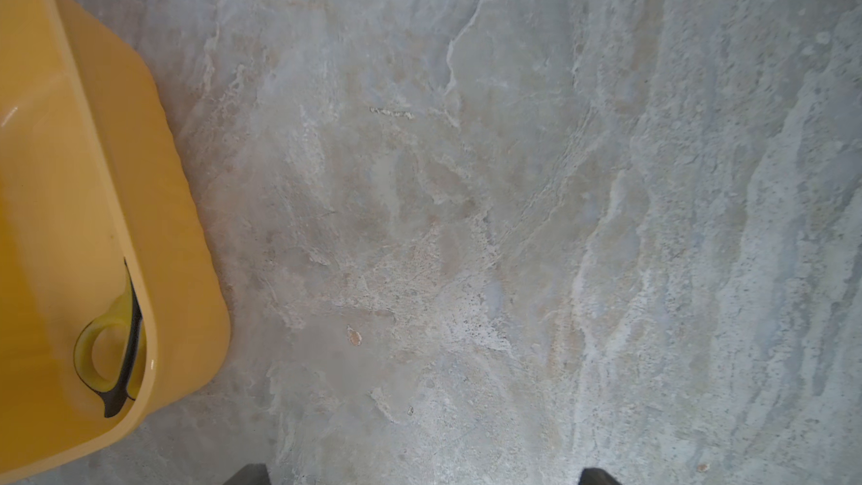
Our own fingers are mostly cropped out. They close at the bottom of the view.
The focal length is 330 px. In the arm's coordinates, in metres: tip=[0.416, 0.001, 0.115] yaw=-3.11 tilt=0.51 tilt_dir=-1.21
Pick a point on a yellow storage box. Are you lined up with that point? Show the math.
Yellow storage box: at (82, 202)
Going straight down, the gripper lands at: (455, 387)
Offset right in the picture ~ -0.270 m
Offset up in the picture ~ 0.112 m
Picture right, in the arm's axes = (cos(yaw), sin(yaw)) = (cos(-3.11), sin(-3.11)) = (-1.000, -0.032)
Picture up, in the arm's axes = (-sin(yaw), cos(yaw)) = (0.032, -1.000)
Move = offset right * picture right + offset up * picture up = -0.270 * (-1.000, -0.032) + 0.112 * (0.032, -1.000) = (0.274, -0.103) m
Goal = tip + move = (0.416, 0.001) + (0.274, -0.103) = (0.690, -0.102) m
Length of the move = sqrt(0.274**2 + (-0.103)**2) = 0.293 m
Lined up (within 0.02 m)? 0.293 >= 0.02, so no
